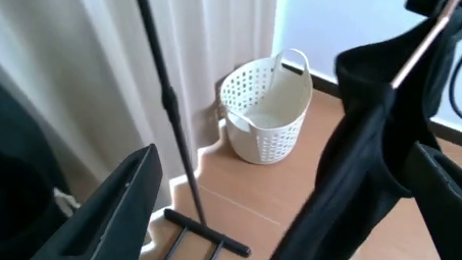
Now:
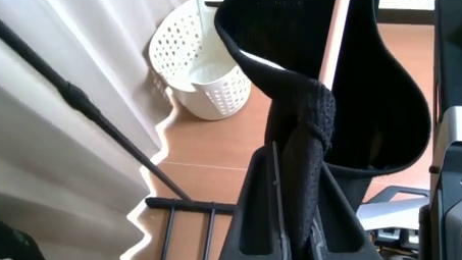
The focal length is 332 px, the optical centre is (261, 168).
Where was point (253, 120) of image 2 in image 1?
[284, 176]
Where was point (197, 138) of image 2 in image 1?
[230, 172]
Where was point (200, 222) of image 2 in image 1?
[205, 249]
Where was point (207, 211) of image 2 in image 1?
[216, 241]
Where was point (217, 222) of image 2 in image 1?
[221, 256]
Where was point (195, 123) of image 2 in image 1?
[233, 159]
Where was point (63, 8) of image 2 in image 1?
[178, 31]
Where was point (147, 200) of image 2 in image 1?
[166, 210]
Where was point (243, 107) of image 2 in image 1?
[280, 161]
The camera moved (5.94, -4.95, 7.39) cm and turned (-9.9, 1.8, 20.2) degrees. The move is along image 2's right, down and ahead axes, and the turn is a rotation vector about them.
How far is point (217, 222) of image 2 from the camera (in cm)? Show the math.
Match in image 1: (221, 256)
Lens distortion: small
Without the rotation = (221, 256) rotated by (9.9, -1.8, -20.2) degrees = (234, 208)
Parallax in x = 234 - 217 = 17 px
Pixels from centre = 234 - 261 = -27 px
Depth = (focal length * move right - pixels from centre * move ahead) / parallax = (332 * 5.94 - (-27) * 7.39) / 17 = (1972.08 - (-199.53)) / 17 = 2171.61 / 17 = 127.7 cm
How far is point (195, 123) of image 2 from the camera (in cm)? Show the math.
Match in image 1: (233, 159)
Lens distortion: small
Without the rotation = (233, 159) rotated by (9.9, -1.8, -20.2) degrees = (211, 114)
Parallax in x = 211 - 195 = 16 px
Pixels from centre = 211 - 261 = -50 px
Depth = (focal length * move right - pixels from centre * move ahead) / parallax = (332 * 5.94 - (-50) * 7.39) / 16 = (1972.08 - (-369.5)) / 16 = 2341.58 / 16 = 146.3 cm
